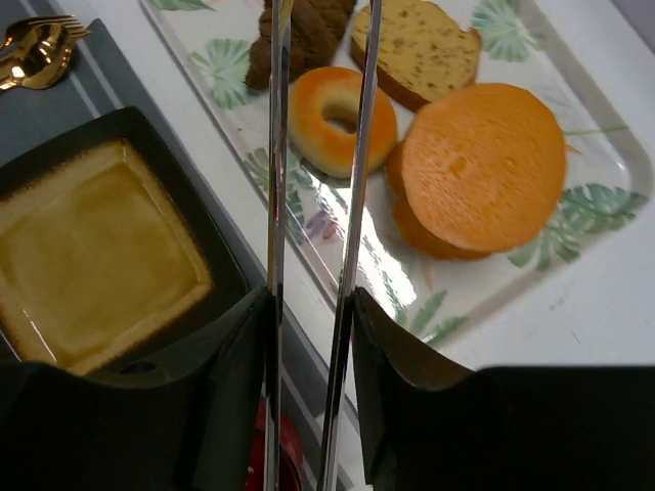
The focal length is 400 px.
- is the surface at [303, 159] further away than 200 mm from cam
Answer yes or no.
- yes
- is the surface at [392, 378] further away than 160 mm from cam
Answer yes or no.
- no
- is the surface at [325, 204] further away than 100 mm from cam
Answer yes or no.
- yes
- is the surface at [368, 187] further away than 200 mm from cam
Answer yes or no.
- yes
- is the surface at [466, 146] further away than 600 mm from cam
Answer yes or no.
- no
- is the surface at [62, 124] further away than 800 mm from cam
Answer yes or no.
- no
